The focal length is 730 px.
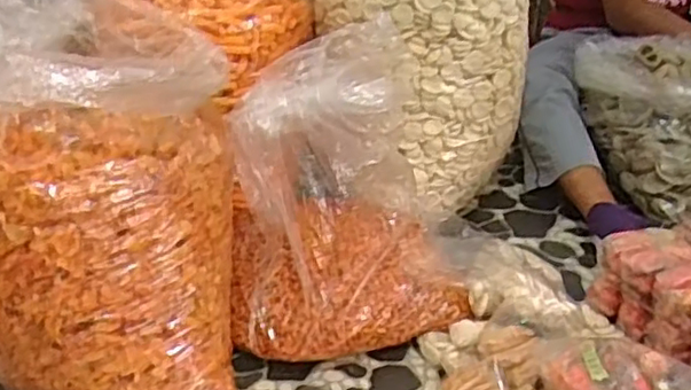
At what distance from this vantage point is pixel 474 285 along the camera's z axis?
3.473 ft

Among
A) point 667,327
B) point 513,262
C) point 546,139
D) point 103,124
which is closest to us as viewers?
point 103,124

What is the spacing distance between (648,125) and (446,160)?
0.39 meters

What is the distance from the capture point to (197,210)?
3.008 feet

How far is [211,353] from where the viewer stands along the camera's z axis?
3.082ft

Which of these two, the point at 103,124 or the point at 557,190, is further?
the point at 557,190

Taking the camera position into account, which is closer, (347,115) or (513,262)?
(347,115)

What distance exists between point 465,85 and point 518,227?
31.5 cm

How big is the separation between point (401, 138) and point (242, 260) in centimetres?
32.8

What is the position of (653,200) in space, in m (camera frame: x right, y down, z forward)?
(0.547, 0.009, 1.303)

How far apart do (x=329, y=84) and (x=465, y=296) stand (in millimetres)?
362

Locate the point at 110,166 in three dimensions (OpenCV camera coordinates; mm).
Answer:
(-266, -32, 827)

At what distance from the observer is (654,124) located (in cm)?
130.2

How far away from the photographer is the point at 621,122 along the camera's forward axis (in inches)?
52.57

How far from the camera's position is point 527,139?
1.43 m

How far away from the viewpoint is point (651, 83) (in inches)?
49.44

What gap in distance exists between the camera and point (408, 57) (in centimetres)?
113.2

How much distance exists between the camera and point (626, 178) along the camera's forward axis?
1.34m

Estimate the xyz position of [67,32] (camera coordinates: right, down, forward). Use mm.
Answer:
(-379, -221, 995)

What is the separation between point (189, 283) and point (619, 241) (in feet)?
1.96

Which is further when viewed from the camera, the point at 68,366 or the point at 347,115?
the point at 347,115

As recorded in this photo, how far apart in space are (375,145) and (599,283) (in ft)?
1.31

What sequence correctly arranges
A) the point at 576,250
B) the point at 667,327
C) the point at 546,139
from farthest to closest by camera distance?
the point at 546,139 → the point at 576,250 → the point at 667,327
